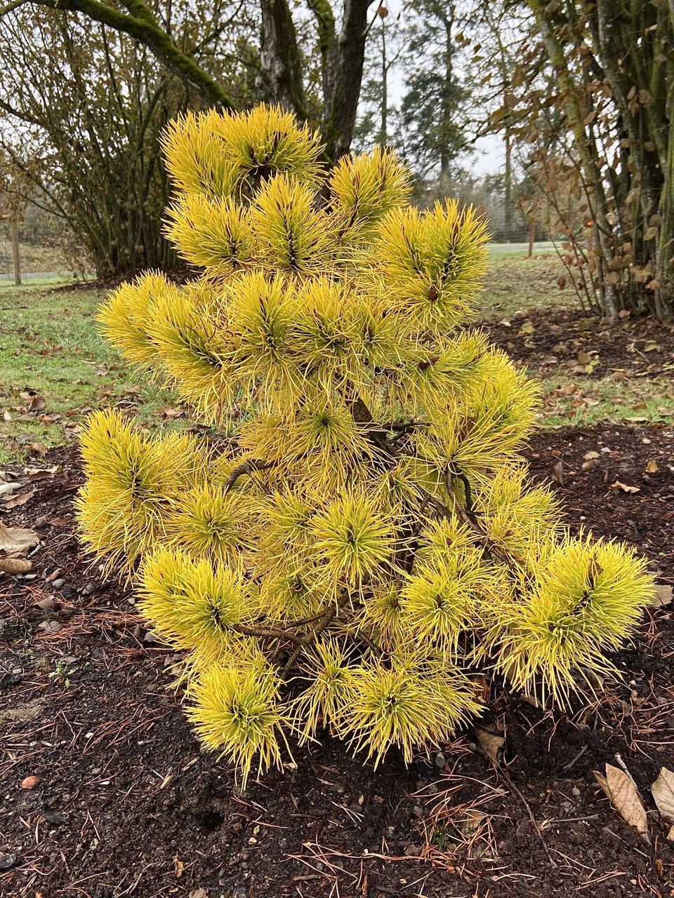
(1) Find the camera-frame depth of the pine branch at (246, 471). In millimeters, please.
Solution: 1003 mm
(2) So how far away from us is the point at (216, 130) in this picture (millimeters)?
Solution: 938 mm
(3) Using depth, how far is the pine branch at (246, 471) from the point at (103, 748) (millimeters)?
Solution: 421 mm
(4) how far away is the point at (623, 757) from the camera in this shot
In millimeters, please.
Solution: 970 mm
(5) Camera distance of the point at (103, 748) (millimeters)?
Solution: 1010 mm
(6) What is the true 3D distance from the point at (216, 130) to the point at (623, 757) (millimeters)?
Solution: 953 mm
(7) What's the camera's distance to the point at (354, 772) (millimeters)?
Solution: 967 mm
